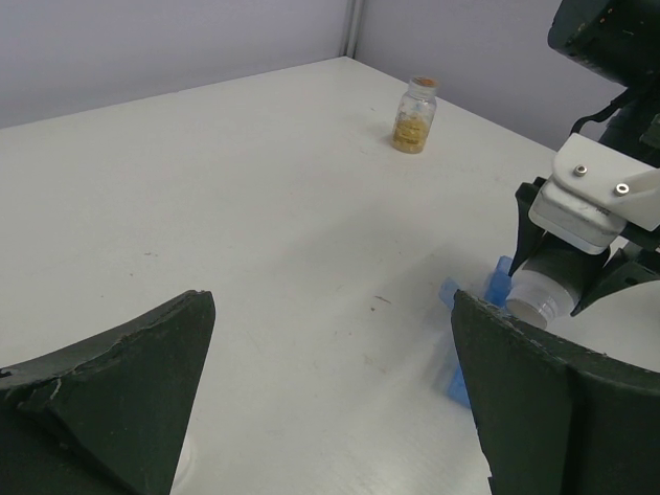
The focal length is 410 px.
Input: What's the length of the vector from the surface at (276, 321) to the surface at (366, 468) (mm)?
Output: Approx. 130 mm
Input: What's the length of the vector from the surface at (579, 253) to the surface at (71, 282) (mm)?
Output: Approx. 407 mm
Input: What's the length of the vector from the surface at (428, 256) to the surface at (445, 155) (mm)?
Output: Approx. 234 mm
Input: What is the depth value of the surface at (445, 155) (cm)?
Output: Approx. 60.0 cm
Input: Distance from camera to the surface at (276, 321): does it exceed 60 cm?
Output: No
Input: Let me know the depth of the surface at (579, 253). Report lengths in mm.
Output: Approx. 309 mm
